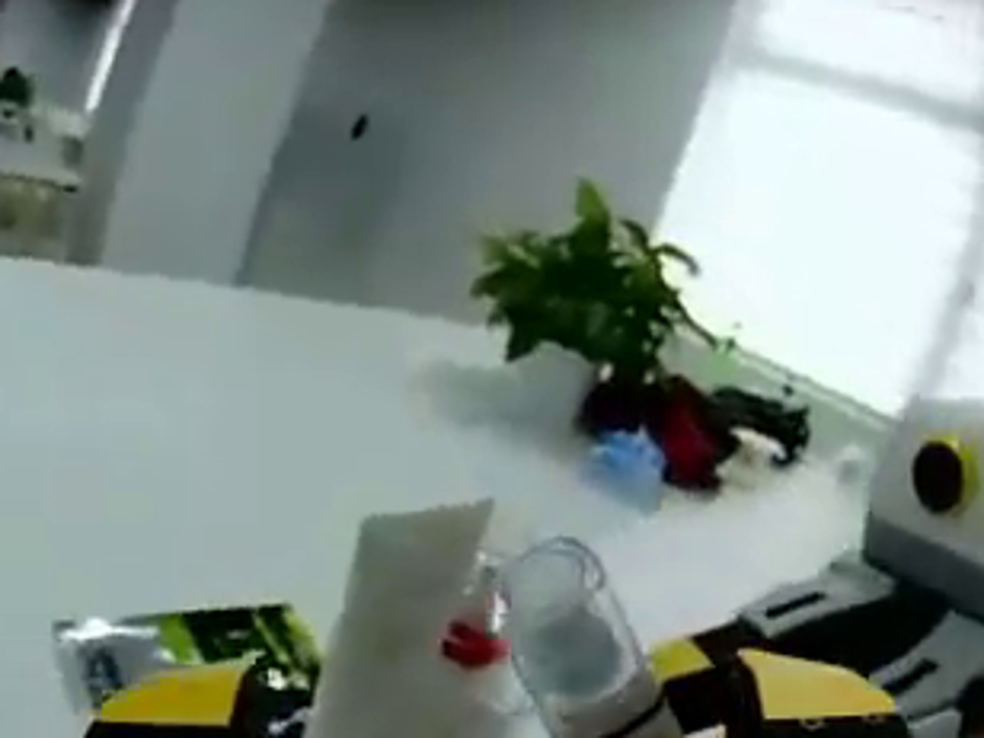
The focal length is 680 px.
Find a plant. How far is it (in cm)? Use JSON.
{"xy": [589, 292], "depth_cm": 101.8}
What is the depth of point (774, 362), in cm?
214.6
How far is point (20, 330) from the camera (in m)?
0.654
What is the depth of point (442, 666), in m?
0.239
